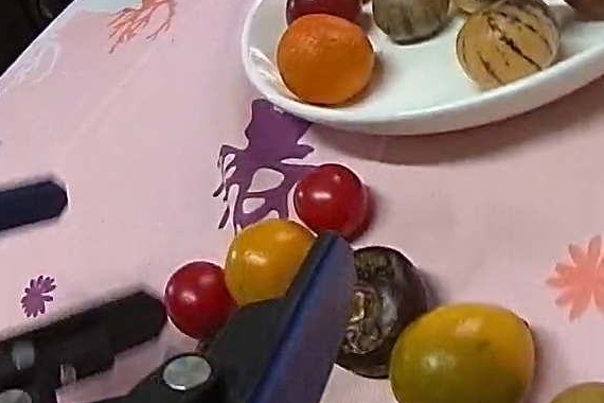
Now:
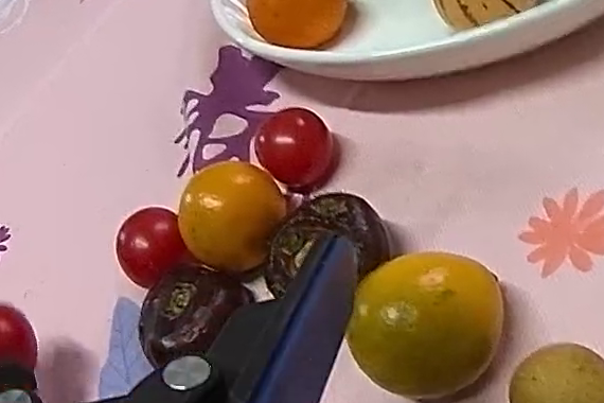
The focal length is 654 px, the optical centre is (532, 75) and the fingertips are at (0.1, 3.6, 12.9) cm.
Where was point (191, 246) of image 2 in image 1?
[238, 300]
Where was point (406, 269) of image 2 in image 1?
[444, 320]
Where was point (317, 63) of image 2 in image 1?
[348, 120]
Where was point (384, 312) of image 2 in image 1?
[425, 359]
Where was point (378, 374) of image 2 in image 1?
out of view
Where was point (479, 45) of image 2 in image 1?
[502, 100]
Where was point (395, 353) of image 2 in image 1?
[436, 396]
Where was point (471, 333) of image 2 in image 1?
[505, 377]
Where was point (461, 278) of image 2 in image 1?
[494, 326]
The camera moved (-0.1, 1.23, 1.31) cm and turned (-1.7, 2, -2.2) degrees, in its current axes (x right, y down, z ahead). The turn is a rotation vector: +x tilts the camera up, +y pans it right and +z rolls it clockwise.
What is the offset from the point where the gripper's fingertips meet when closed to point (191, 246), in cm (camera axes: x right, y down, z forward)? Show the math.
Match in image 1: (238, 300)
Lens distortion: too large to triangulate
Depth by eye: about 18.8 cm
Right of the camera: about -11.2 cm
Down from the camera: about 5.6 cm
From the fingertips = (right, down, depth) - fingertips = (-11.2, 5.6, 18.8) - (0.1, 3.6, 12.9) = (-11.3, 2.0, 5.9) cm
Between the fingers? no
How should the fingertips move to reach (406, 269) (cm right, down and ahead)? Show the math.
Match in image 1: (444, 320)
Lens distortion: too large to triangulate
Depth by eye: about 15.7 cm
Right of the camera: about -3.2 cm
Down from the camera: about 4.9 cm
From the fingertips = (right, down, depth) - fingertips = (-3.2, 4.9, 15.7) - (0.1, 3.6, 12.9) = (-3.3, 1.3, 2.8) cm
Between the fingers? no
